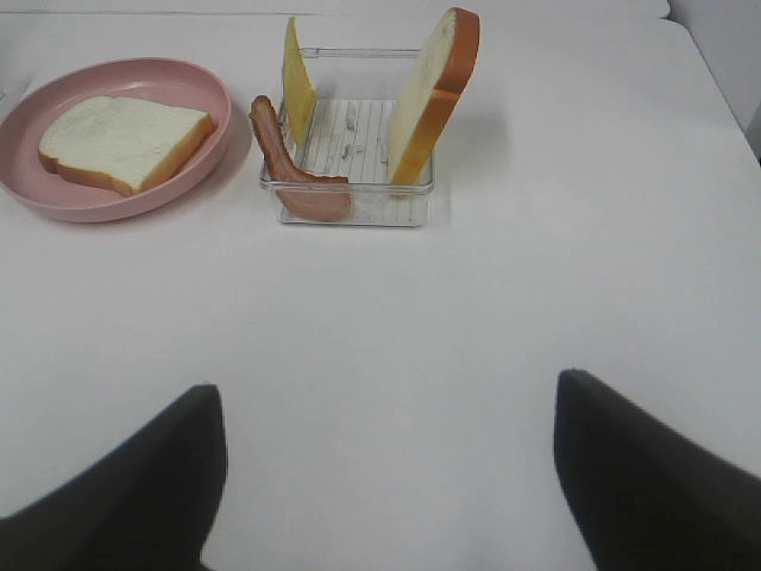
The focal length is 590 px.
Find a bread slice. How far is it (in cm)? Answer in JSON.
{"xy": [125, 145], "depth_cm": 51.1}
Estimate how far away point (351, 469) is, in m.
0.35
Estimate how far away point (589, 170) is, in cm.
51.2
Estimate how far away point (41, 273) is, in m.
0.46
